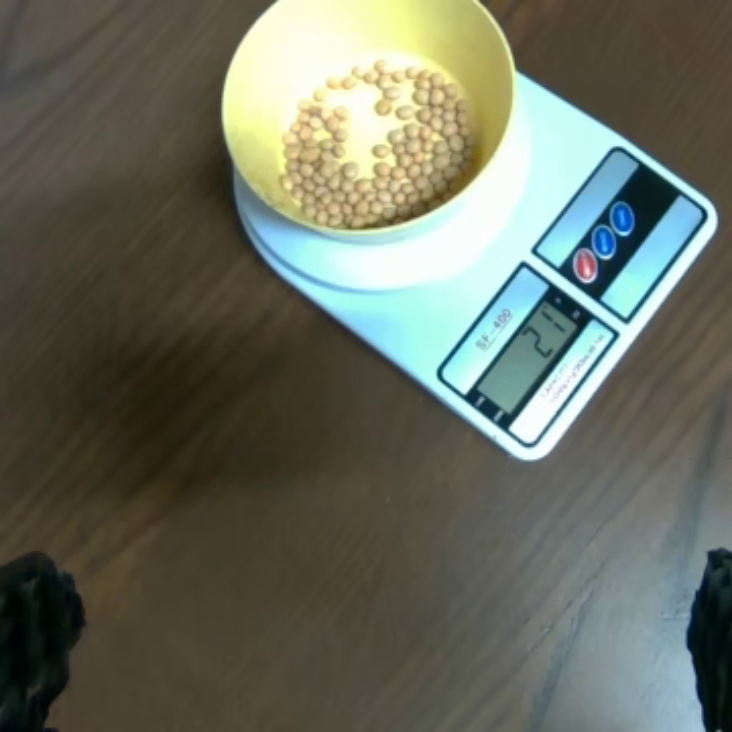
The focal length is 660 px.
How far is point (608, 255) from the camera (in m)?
0.305
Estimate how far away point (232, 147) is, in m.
0.264
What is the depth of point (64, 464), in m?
0.332
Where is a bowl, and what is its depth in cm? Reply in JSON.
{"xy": [314, 37], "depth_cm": 29.3}
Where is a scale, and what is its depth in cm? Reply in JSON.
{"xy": [503, 303], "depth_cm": 30.3}
